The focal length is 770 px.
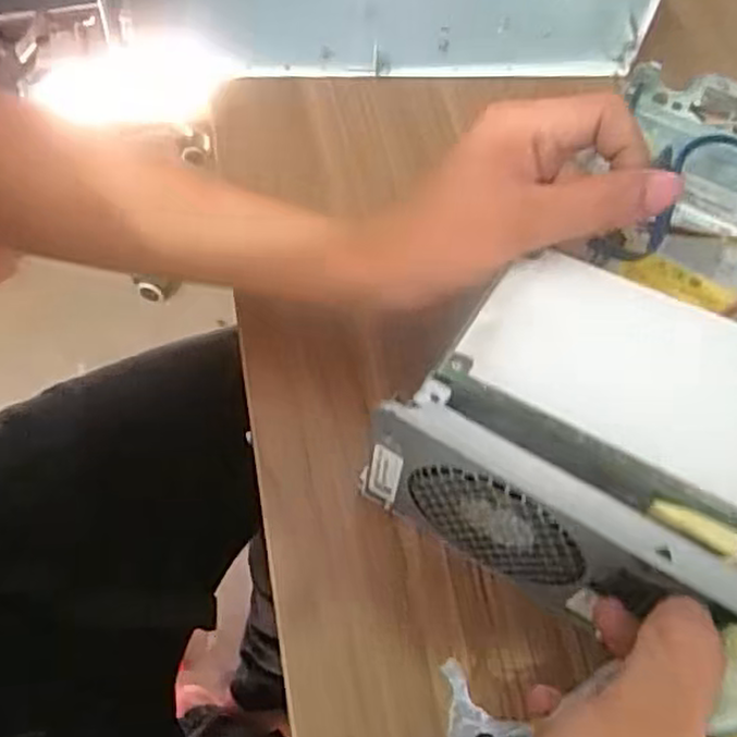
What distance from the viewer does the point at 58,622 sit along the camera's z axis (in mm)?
427

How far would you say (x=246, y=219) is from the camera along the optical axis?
1.120ft

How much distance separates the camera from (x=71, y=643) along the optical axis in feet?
1.405

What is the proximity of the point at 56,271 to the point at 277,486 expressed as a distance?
1010 mm

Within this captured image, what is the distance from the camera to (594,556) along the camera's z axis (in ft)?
0.911

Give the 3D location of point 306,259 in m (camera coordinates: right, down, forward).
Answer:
(-0.028, -0.047, 0.340)

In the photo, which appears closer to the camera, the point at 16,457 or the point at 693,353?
the point at 693,353

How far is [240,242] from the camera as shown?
1.127ft

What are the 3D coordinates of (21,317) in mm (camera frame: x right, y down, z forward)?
(-558, -82, 1200)

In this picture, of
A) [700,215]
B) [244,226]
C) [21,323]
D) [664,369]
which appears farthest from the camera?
[21,323]

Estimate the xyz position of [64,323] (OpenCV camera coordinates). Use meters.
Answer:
(-0.488, -0.071, 1.203)

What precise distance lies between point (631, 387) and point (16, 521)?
331mm

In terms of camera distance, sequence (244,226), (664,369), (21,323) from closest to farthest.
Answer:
(664,369)
(244,226)
(21,323)

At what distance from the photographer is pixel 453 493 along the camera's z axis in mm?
302

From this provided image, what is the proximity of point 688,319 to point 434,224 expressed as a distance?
105 mm

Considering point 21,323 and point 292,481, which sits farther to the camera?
point 21,323

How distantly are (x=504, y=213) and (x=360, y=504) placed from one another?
13.9cm

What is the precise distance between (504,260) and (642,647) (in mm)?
154

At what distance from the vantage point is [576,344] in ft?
0.994

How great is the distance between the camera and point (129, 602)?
0.448 metres

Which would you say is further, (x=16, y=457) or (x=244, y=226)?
(x=16, y=457)

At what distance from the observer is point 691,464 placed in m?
0.272

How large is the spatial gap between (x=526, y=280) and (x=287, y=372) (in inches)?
5.00
